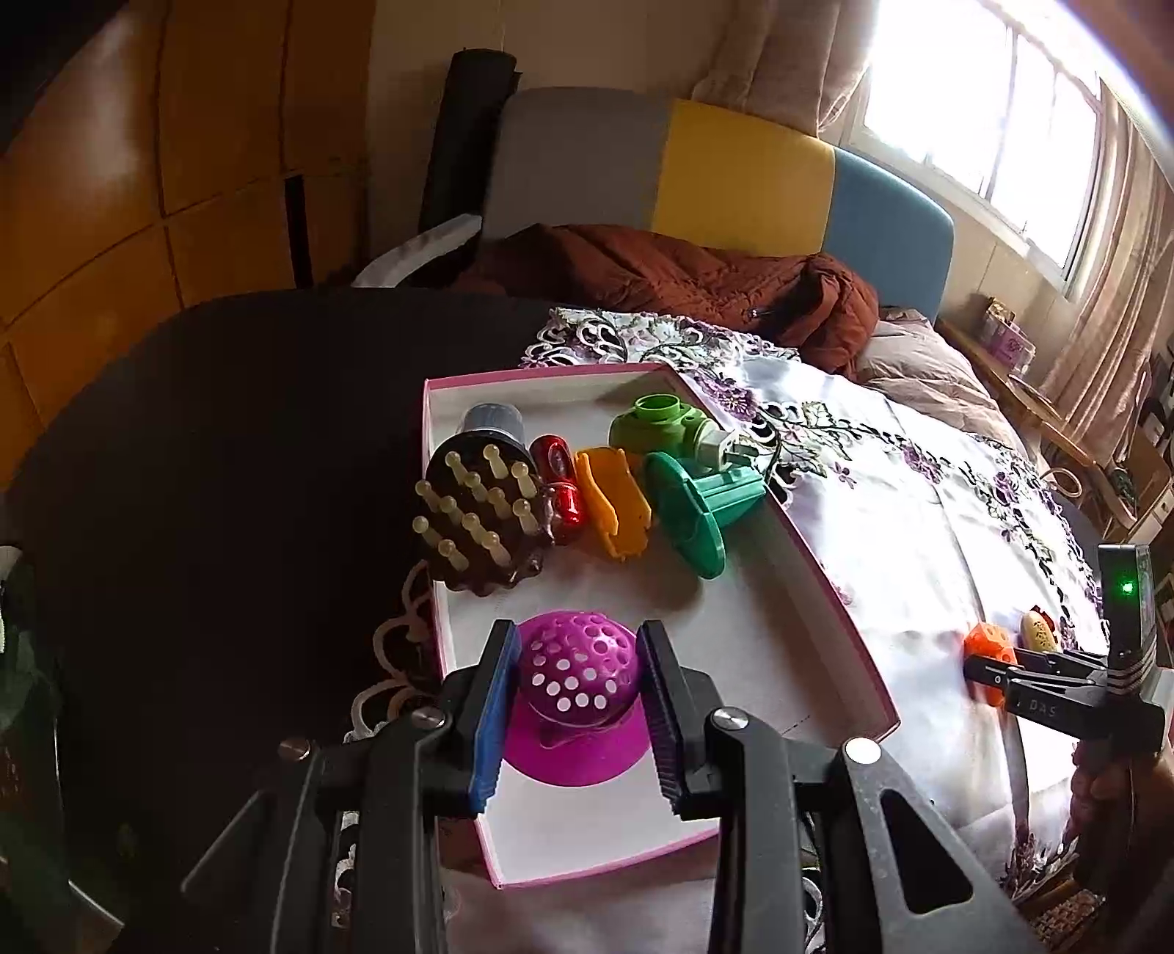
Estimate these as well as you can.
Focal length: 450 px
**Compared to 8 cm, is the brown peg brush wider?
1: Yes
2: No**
2: No

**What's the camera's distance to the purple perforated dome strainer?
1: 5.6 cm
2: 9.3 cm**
2: 9.3 cm

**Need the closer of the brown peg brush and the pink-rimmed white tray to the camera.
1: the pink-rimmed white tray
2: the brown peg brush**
2: the brown peg brush

